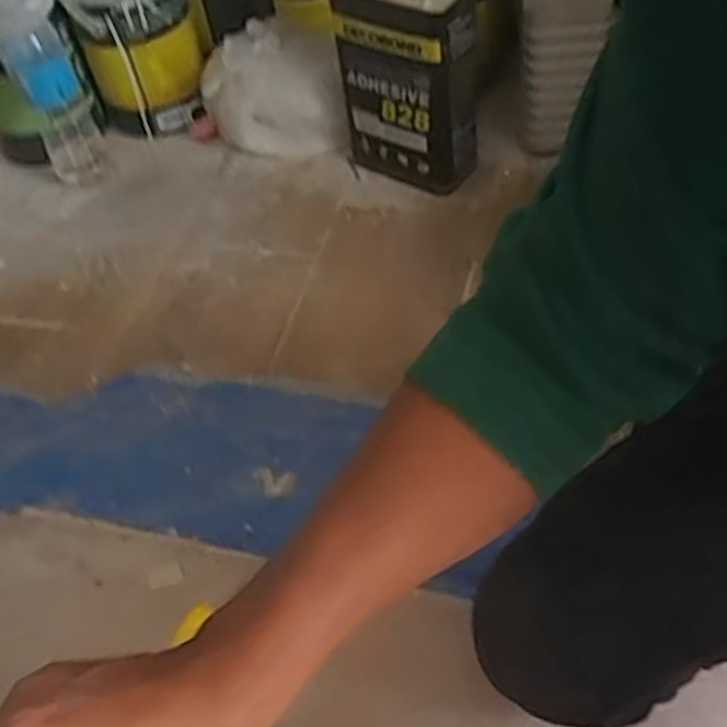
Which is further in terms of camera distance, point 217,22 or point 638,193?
point 217,22

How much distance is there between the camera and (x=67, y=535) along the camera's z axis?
826mm

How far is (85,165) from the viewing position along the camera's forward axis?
1.250 metres

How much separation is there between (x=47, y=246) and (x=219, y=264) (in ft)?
0.789

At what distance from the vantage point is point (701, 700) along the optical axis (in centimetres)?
65.4

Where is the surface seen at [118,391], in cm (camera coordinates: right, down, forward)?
(-27.2, 3.5, 96.4)

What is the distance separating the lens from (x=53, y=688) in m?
0.328

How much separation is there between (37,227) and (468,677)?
84.9cm

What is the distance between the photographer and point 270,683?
33.3cm

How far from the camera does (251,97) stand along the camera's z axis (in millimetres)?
1189

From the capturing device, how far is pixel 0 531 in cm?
83.0

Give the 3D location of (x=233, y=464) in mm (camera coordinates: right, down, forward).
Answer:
(-136, 109, 889)

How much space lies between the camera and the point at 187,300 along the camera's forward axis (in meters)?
1.055

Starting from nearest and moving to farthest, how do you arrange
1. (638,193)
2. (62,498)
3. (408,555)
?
(638,193)
(408,555)
(62,498)

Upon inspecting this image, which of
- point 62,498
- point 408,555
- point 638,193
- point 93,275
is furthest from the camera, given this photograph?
point 93,275

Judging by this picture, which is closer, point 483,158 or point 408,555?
point 408,555

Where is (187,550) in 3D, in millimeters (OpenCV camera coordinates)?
(-168, 181, 804)

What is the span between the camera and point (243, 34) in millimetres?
1214

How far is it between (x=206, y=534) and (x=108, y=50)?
0.717 meters

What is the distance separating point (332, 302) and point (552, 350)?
2.245 ft

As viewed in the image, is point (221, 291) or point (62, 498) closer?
point (62, 498)

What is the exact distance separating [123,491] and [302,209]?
474 millimetres

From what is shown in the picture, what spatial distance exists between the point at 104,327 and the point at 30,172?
1.234ft
